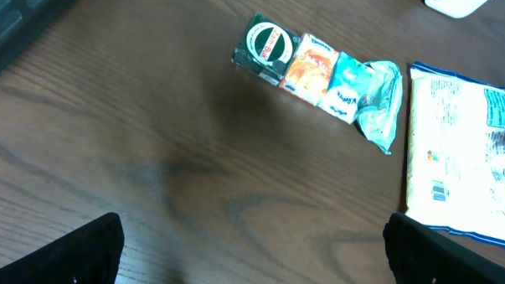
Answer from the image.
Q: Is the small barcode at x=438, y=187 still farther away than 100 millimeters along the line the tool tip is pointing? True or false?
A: True
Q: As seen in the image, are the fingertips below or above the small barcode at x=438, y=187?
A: Below
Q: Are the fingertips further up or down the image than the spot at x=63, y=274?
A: Up
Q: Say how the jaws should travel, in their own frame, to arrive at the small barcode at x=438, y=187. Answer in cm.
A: 23.8 to the right, 13.9 down and 20.8 forward
